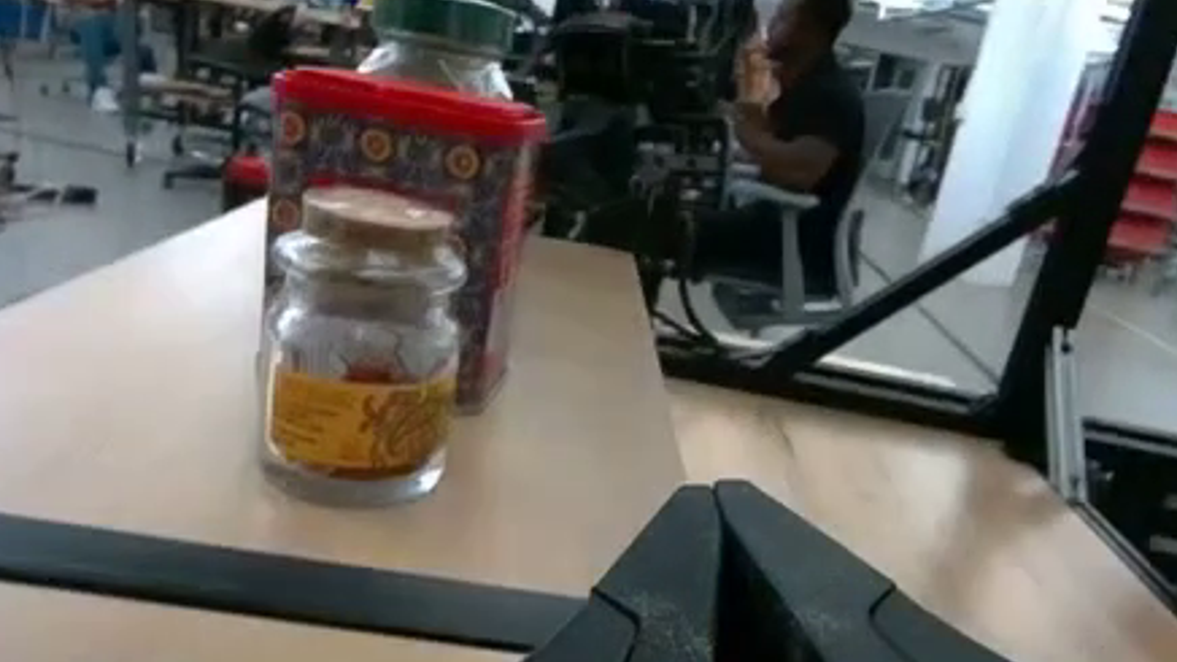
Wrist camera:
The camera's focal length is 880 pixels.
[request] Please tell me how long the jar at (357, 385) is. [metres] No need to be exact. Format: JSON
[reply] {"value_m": 0.06}
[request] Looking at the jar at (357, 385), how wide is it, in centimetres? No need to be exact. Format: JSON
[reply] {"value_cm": 4}
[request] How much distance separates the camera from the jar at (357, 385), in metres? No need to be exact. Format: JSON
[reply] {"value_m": 0.18}
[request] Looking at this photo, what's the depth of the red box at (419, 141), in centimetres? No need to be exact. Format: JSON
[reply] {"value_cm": 17}
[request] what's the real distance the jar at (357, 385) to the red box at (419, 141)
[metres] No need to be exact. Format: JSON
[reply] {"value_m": 0.05}
